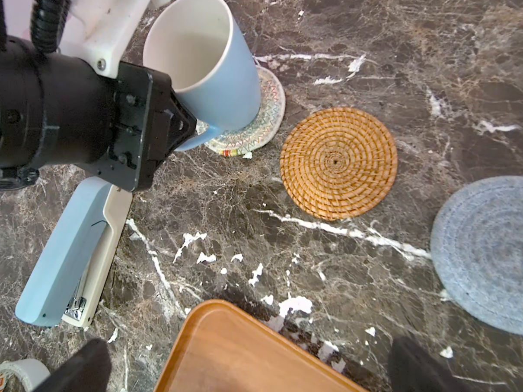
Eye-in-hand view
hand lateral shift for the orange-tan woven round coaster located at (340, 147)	right: 9.3 cm
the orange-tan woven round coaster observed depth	27.9 cm
